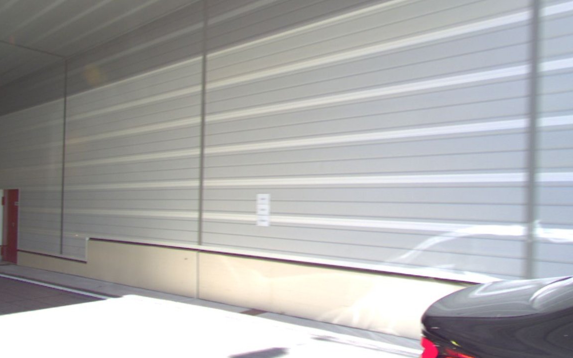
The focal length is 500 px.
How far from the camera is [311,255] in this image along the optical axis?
6.41 m

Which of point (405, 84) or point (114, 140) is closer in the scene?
point (405, 84)

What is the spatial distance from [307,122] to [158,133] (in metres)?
3.44

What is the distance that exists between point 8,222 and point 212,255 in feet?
28.9

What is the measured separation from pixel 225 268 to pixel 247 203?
1040mm

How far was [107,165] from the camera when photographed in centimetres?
1000

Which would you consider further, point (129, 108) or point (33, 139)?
point (33, 139)

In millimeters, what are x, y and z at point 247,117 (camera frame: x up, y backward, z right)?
(871, -7374, -577)

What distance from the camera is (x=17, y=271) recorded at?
38.9 feet

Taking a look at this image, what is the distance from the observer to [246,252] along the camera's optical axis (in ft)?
23.6

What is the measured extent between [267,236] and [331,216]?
116cm

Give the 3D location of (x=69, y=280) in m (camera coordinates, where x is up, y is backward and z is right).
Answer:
(-2.06, -10.28, -4.50)

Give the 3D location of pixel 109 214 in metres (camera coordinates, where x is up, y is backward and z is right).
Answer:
(-0.68, -9.87, -3.52)

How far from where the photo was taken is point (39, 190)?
39.9ft

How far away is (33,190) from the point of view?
1237 centimetres

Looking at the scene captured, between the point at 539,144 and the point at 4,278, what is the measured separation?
10841 millimetres

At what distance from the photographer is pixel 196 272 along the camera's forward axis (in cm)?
797

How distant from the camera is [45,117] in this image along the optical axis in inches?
476

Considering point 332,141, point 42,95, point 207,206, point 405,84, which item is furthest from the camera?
point 42,95

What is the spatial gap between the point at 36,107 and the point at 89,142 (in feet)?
9.80

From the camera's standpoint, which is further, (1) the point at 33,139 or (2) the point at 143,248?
(1) the point at 33,139

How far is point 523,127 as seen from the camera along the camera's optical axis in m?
4.76

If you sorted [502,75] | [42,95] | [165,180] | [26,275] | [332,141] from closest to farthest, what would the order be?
1. [502,75]
2. [332,141]
3. [165,180]
4. [26,275]
5. [42,95]
